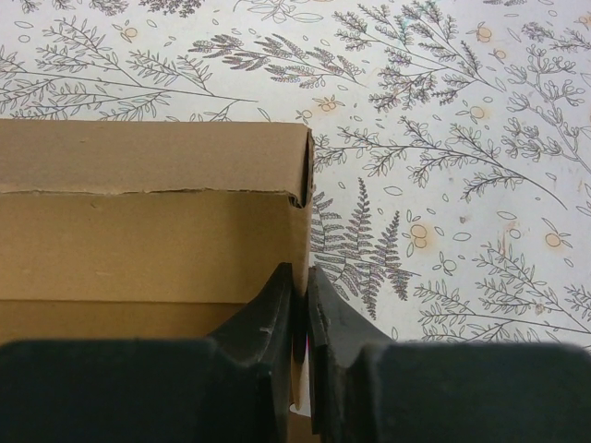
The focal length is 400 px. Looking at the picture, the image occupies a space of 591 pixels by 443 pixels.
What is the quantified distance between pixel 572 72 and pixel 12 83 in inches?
14.00

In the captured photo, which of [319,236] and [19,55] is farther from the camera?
[19,55]

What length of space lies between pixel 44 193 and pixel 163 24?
199 mm

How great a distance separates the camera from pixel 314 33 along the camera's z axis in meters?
0.263

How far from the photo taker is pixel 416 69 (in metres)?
0.259

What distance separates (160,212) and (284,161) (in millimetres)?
68

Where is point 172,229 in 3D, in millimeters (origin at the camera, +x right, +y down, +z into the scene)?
(-49, 3, 160)

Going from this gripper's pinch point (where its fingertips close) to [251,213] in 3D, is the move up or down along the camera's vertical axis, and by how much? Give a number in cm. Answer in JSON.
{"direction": "up", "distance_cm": 2.3}

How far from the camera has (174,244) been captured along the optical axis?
163mm

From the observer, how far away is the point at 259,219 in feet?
0.516

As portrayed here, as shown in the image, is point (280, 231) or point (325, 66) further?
point (325, 66)

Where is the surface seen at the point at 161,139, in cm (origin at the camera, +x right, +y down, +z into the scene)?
(-4.1, -2.5, 12.2)

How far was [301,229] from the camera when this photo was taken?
0.356 feet

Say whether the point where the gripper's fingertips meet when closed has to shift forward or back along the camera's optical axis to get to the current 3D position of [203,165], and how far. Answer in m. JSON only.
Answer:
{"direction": "back", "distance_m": 0.040}

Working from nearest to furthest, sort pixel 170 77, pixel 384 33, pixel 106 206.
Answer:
1. pixel 106 206
2. pixel 170 77
3. pixel 384 33

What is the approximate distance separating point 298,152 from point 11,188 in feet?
0.244

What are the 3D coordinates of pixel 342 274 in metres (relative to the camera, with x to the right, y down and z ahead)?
(0.024, 0.028, 0.206)

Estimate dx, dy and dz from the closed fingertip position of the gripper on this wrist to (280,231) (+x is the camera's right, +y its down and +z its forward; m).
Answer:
(-0.008, -0.016, 0.010)

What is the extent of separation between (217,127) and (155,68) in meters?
0.141

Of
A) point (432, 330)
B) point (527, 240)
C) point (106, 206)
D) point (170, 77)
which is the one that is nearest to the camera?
point (106, 206)

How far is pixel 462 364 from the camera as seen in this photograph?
0.032 m

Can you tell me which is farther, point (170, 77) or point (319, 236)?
point (170, 77)

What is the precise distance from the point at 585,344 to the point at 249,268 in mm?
179

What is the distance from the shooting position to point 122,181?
10.1 cm

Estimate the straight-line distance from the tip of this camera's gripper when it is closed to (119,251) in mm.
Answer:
76

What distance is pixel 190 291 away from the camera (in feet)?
0.572

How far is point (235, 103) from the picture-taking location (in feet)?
0.782
